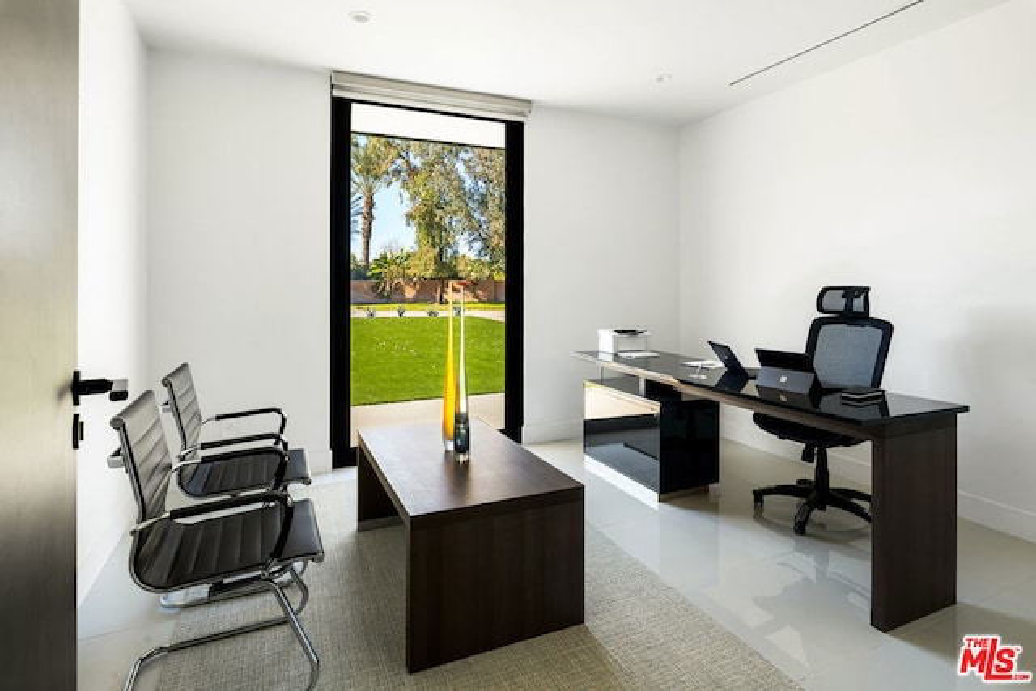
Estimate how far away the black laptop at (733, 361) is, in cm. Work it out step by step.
Edge pixels: (708, 341), (754, 378)
Physical size ≈ 33.5 cm
Size in the image = √((754 - 708)² + (378 - 341)²) = 59 px
Focal length ≈ 550 px
Distance = focal length · physical size / size in the image = 550 · 33.5 / 59 = 312.3 cm
